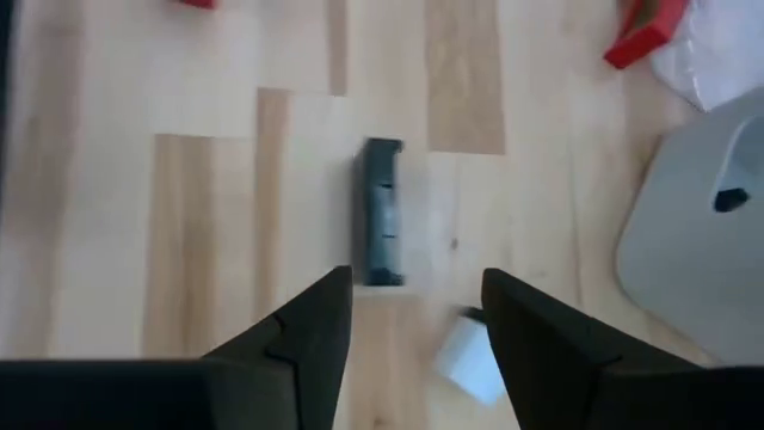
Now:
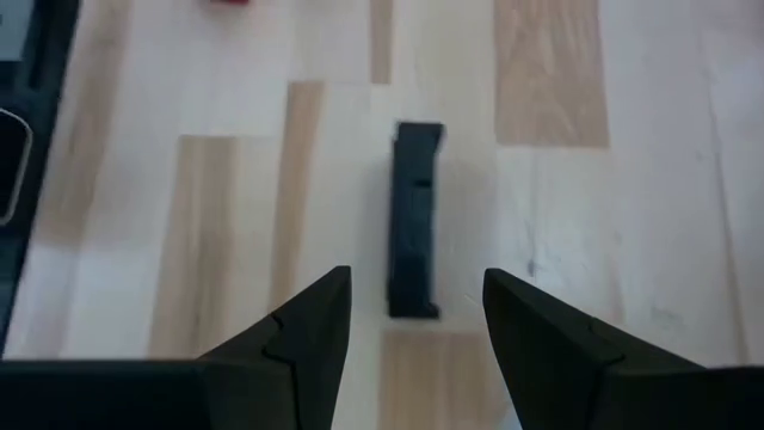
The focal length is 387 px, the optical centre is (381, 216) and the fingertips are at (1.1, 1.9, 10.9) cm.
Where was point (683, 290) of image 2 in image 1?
[549, 255]
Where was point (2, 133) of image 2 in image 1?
out of view
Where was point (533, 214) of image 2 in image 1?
[455, 204]
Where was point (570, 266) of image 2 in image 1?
[479, 243]
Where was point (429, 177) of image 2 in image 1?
[391, 181]
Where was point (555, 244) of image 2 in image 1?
[470, 226]
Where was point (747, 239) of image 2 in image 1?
[586, 218]
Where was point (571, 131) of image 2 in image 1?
[480, 141]
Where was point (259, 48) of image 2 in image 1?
[227, 54]
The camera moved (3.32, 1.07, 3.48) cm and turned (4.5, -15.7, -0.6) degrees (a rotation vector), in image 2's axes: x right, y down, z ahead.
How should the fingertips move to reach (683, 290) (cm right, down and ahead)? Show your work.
Same point in image 1: (549, 255)
Lens distortion: small, but the shift is too small to rely on once the turn is undone
Depth ≈ 14.5 cm
Right of the camera ≈ 11.5 cm
Down from the camera ≈ 2.8 cm
From the fingertips = (right, down, depth) - fingertips = (11.5, 2.8, 14.5) - (1.1, 1.9, 10.9) = (10.4, 0.9, 3.6) cm
Would closing now pinch that exact spot? no
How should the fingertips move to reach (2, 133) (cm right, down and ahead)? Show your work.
Same point in image 1: out of view, so can't triangulate
Depth ≈ 15.1 cm
Right of the camera ≈ -15.0 cm
Down from the camera ≈ -3.3 cm
From the fingertips = (right, down, depth) - fingertips = (-15.0, -3.3, 15.1) - (1.1, 1.9, 10.9) = (-16.1, -5.2, 4.2) cm
Would closing now pinch that exact spot? no
